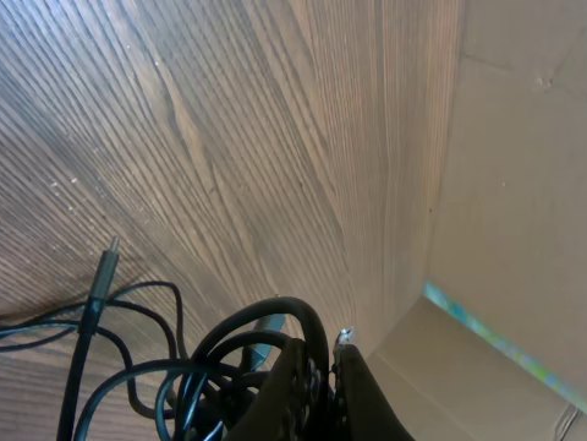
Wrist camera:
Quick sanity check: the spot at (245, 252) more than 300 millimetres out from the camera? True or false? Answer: True.
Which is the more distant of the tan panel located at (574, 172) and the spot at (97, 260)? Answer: The tan panel located at (574, 172).
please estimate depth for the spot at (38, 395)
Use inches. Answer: 12.9 inches.
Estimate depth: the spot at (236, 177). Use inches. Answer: 13.8 inches.
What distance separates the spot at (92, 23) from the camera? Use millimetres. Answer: 219 millimetres.
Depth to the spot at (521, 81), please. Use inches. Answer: 18.9 inches.
